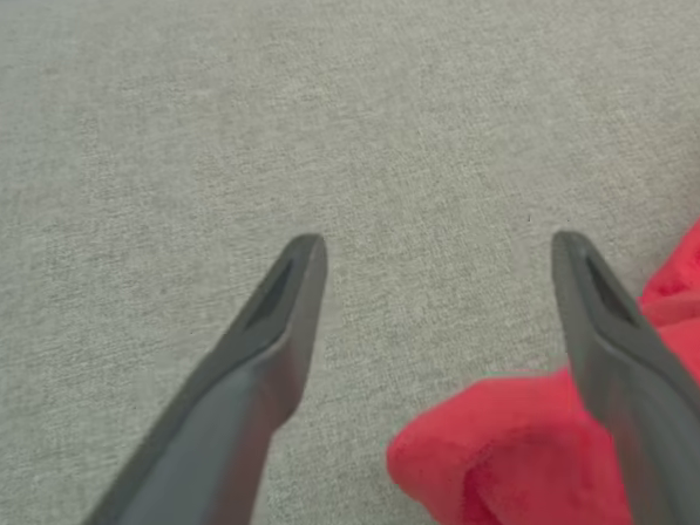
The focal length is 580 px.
The camera sees the point at (535, 435) at a depth of 12.3cm.
In this photo, of the point at (366, 76) and the point at (393, 332), the more distant one is the point at (366, 76).
Seen from the camera, the point at (80, 91) lies at a depth of 27.7cm.
Seen from the camera, the point at (67, 179) lies at a depth of 24.8cm.
